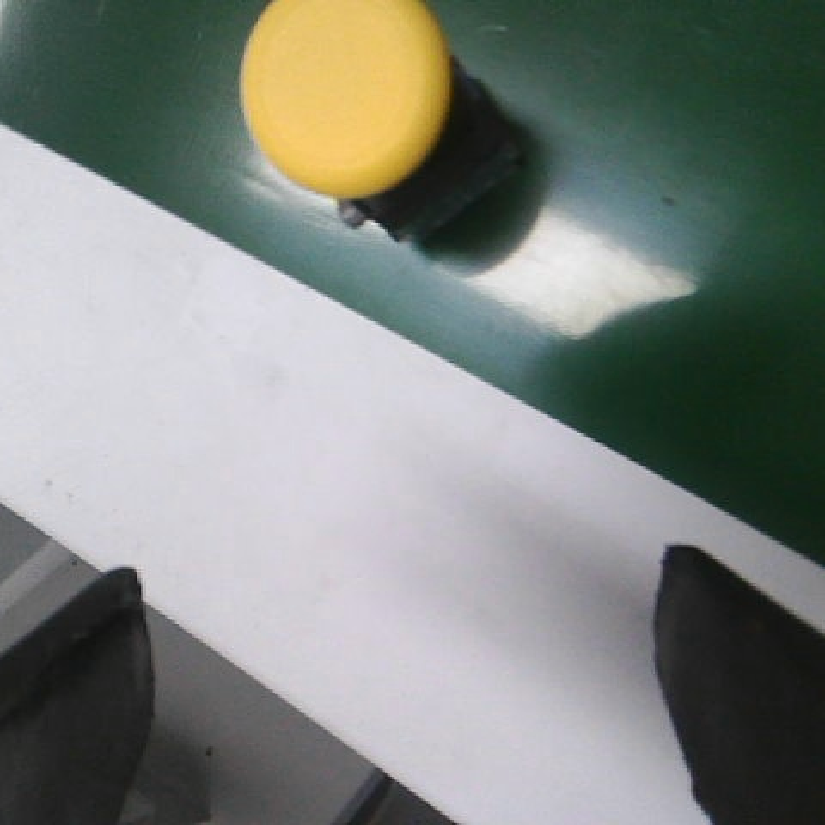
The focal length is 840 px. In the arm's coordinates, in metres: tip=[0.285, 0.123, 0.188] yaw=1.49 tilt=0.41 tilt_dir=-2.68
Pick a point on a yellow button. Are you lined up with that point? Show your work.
Yellow button: pixel (348, 78)
Spot straight below the gripper: (521, 482)
Gap right in the picture ≈ -0.012 m
Gap up in the picture ≈ 0.080 m
Picture right, in the arm's axes = (cos(yaw), sin(yaw)) = (cos(1.49), sin(1.49)) = (0.081, 0.997)
Picture up, in the arm's axes = (-sin(yaw), cos(yaw)) = (-0.997, 0.081)
Move = gap right × picture right + gap up × picture up = -0.012 × (0.081, 0.997) + 0.080 × (-0.997, 0.081) = (-0.081, -0.005) m
New position = tip + move = (0.285, 0.123) + (-0.081, -0.005) = (0.204, 0.118) m
Length of the move = √((-0.081)² + (-0.005)²) = 0.081 m
Lined up (within 0.02 m)? 0.081 ≥ 0.02, so no
